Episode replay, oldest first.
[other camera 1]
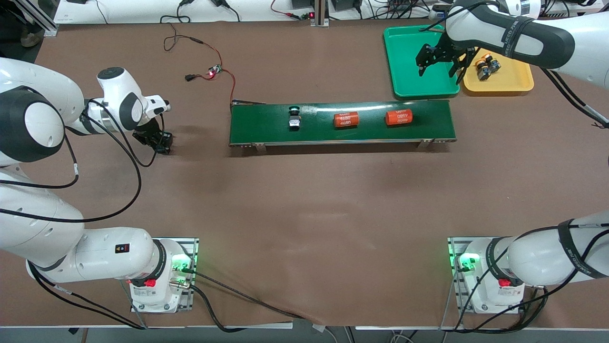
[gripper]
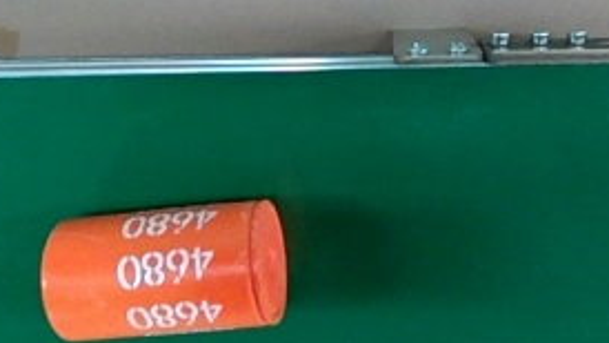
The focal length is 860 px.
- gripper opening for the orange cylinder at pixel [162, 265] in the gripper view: 44 mm
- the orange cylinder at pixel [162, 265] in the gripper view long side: 89 mm
